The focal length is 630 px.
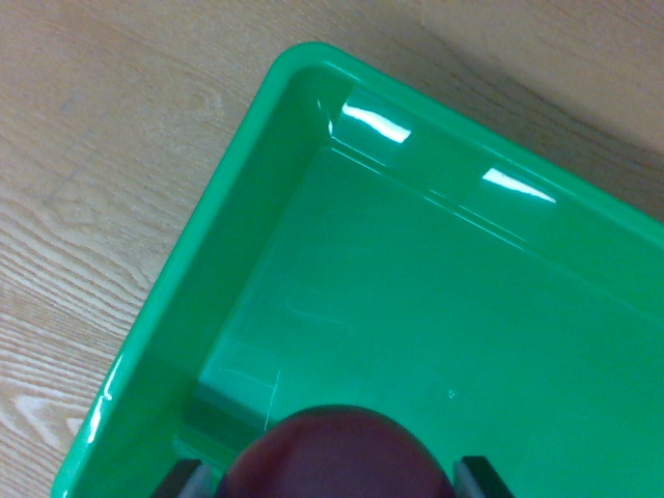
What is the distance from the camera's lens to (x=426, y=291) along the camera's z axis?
0.46 m

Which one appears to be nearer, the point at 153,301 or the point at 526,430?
the point at 153,301

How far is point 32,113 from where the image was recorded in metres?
0.45

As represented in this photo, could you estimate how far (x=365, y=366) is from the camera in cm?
45.9

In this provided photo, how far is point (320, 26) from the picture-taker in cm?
44.8

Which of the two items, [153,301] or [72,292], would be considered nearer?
[153,301]

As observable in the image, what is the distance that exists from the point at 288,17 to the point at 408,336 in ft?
0.79

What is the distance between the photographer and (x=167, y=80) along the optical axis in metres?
0.45

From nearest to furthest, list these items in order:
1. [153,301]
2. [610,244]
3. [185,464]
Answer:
1. [185,464]
2. [153,301]
3. [610,244]

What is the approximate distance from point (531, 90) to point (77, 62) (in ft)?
1.05

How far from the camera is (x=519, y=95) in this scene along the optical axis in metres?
0.45

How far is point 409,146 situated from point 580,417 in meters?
0.24

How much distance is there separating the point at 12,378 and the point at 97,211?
13.7 centimetres

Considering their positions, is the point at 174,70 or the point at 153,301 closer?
the point at 153,301

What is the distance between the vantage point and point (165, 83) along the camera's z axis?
0.45 metres

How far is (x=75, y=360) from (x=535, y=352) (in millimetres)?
333

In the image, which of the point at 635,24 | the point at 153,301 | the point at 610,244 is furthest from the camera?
the point at 635,24

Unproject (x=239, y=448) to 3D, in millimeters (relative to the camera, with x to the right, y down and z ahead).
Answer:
(-71, 140, 462)

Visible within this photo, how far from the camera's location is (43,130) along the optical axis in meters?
0.45

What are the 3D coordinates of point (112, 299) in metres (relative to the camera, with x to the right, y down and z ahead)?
(-0.162, 0.031, 0.460)

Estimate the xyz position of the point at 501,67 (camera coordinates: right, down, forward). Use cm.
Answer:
(11.6, -13.3, 45.0)

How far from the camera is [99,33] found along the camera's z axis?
44.8 cm
